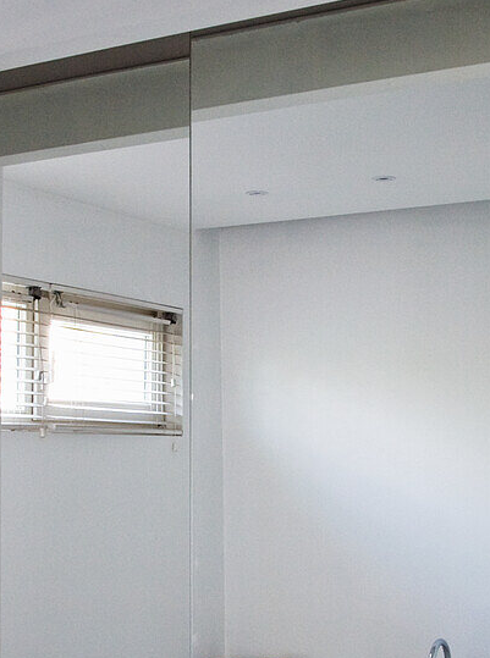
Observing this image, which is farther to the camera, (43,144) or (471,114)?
(43,144)

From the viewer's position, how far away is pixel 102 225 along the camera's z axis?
81.9 inches

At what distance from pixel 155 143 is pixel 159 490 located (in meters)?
0.61

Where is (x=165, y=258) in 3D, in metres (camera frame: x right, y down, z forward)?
(-0.14, -0.12, 1.99)

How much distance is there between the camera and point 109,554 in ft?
6.66

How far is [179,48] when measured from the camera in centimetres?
205

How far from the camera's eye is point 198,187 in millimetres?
1971

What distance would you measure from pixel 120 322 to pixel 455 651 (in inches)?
32.0

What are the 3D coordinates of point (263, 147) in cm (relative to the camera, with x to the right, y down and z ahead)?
(3, -29, 189)

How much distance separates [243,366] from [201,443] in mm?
159

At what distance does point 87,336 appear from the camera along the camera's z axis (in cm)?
205

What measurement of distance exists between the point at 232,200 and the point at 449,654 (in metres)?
0.81

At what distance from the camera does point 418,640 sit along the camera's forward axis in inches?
64.2

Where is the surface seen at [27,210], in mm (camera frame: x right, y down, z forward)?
(-408, -220, 2177)

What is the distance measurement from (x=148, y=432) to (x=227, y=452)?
0.55ft

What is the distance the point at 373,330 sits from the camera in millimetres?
1734

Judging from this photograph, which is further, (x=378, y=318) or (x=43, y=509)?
(x=43, y=509)

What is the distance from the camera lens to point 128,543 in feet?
6.61

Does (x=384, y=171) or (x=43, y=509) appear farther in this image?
(x=43, y=509)

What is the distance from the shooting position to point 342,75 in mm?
1798

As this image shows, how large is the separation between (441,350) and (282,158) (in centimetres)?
42
